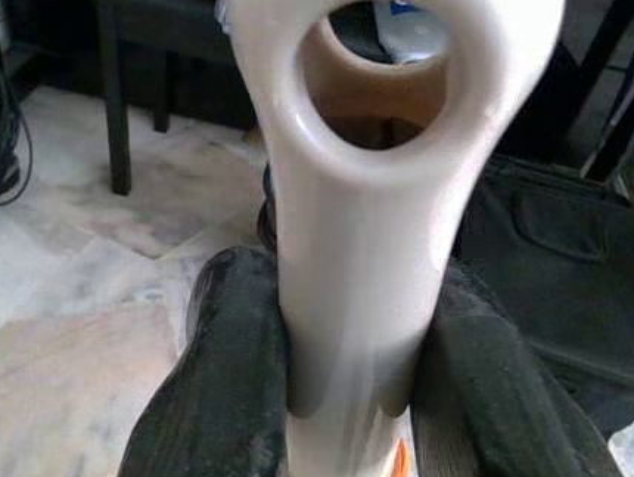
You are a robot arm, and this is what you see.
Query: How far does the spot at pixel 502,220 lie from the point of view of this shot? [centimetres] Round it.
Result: Approximately 109 centimetres
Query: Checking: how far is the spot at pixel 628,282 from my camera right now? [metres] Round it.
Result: Approximately 1.02 metres
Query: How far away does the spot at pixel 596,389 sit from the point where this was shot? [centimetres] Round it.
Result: Approximately 89 centimetres
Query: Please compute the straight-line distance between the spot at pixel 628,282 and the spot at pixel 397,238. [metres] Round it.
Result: Approximately 1.09 metres
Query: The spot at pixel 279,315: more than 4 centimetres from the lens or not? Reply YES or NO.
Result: YES
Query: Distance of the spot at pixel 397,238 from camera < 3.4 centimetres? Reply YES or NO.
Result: NO
